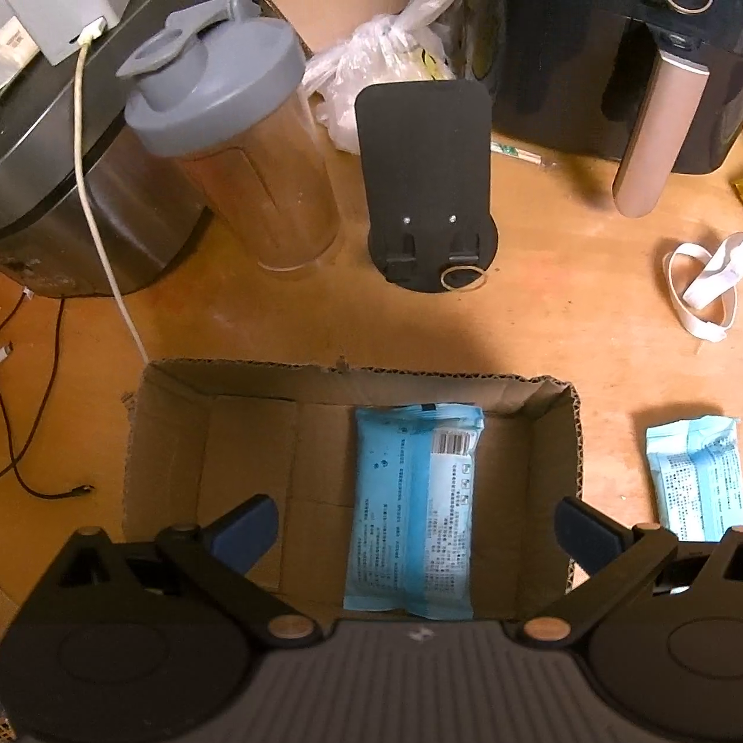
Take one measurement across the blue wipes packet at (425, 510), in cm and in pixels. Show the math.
True size ≈ 6.4 cm
Edge pixels: (355, 506), (471, 513)
Size in the image = √((471 − 355)² + (513 − 506)²) = 116 px
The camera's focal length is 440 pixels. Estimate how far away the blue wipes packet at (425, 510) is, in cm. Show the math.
Distance from the camera = focal length × true size / size in the image = 440 × 6.4 / 116 = 24.3 cm
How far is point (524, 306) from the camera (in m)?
0.282
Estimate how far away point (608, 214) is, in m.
0.296
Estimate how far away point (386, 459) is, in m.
0.237
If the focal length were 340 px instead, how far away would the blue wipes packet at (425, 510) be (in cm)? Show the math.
Distance from the camera = focal length × true size / size in the image = 340 × 6.4 / 116 = 18.8 cm
